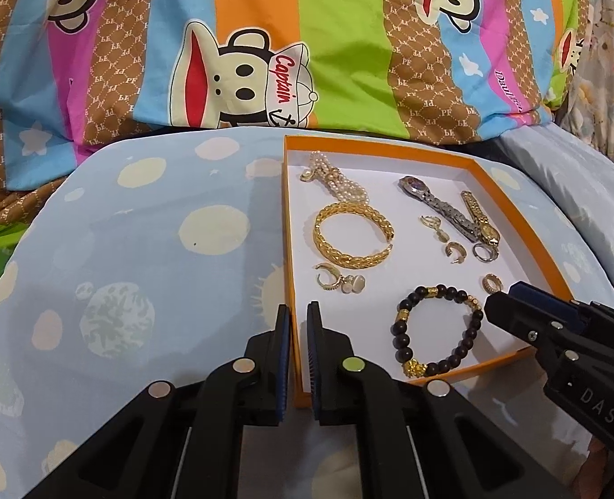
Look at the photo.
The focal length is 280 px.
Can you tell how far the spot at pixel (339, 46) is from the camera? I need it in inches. 13.1 in.
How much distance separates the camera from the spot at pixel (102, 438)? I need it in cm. It's 4.1 cm away.
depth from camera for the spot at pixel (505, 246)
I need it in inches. Somewhere near 8.0 in.
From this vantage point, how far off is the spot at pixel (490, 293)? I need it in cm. 16.8 cm from the camera.
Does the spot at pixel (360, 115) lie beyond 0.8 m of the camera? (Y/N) N
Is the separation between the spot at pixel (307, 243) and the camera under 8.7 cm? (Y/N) N
